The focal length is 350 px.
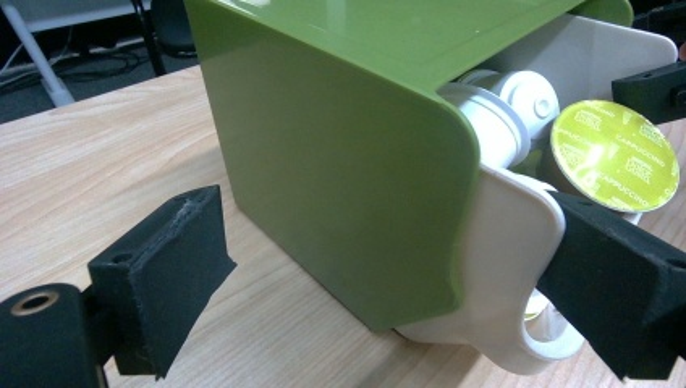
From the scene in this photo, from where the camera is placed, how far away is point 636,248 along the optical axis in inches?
2.47

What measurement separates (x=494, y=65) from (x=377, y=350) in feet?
0.53

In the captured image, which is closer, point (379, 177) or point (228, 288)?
point (379, 177)

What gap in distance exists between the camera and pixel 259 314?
0.583 ft

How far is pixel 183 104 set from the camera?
0.31 meters

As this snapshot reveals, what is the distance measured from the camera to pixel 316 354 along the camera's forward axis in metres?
0.17

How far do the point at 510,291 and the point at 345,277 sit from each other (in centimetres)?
8.4

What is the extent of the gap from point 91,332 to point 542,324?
115 millimetres

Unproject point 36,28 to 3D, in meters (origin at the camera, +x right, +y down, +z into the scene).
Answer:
(-1.155, -0.626, 1.315)

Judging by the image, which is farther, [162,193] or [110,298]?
[162,193]

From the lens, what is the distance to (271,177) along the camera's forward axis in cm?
16.5

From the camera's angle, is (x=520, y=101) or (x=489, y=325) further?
(x=520, y=101)

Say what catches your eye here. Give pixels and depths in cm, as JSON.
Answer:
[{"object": "green-lidded capsule", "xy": [612, 154], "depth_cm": 14.1}, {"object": "box wall", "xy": [340, 162], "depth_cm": 12.0}]

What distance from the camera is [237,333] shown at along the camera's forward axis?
17.0 cm

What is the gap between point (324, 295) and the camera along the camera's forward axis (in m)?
0.19

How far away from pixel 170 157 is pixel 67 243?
87 mm

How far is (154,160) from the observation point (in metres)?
0.26

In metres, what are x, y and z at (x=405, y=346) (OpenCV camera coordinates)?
(0.030, 0.073, 0.168)
